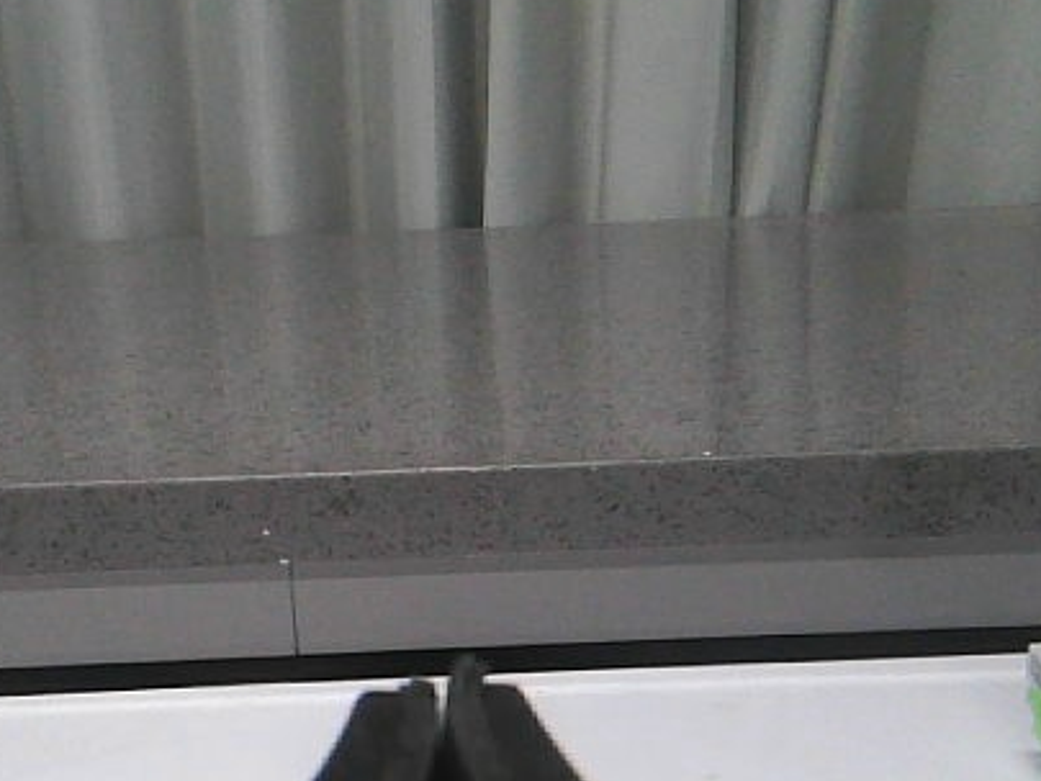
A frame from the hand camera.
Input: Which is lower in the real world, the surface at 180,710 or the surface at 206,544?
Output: It's the surface at 180,710.
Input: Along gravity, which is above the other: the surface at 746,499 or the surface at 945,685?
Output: The surface at 746,499 is higher.
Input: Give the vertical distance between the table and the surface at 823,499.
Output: It's 3.0in up.
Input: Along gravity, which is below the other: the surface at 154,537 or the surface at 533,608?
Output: It's the surface at 533,608.
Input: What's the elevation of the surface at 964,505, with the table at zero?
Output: It's 2.8in up.
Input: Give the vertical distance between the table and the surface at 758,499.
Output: It's 3.1in up.
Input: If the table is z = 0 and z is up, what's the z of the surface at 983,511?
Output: It's 2.7in up.
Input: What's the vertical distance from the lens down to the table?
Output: It's 10.5in up.
